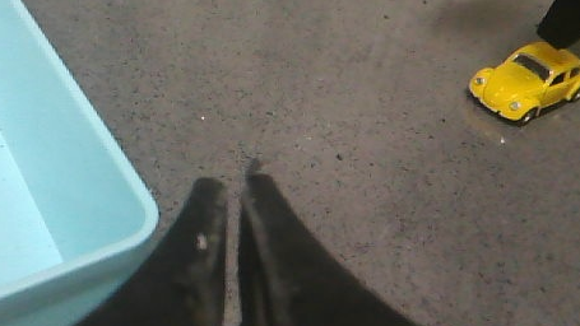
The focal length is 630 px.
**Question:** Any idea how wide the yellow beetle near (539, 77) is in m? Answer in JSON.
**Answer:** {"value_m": 0.046}

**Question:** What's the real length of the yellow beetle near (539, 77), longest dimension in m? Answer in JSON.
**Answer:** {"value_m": 0.079}

